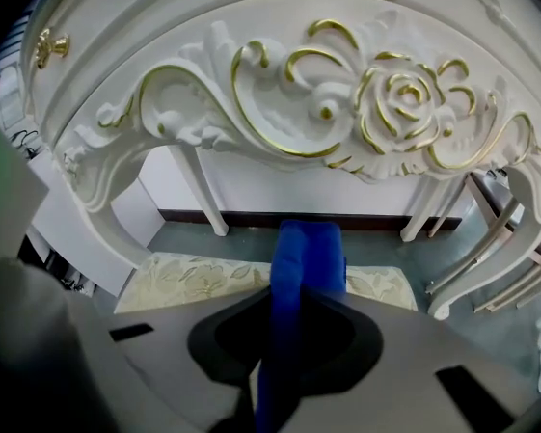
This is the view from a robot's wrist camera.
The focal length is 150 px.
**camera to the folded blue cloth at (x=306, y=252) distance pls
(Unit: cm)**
11.4

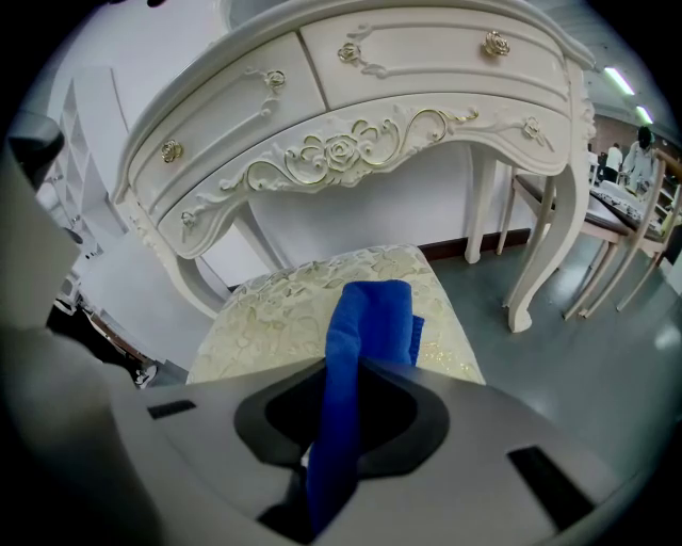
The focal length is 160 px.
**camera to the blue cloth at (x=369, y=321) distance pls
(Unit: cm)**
11.0

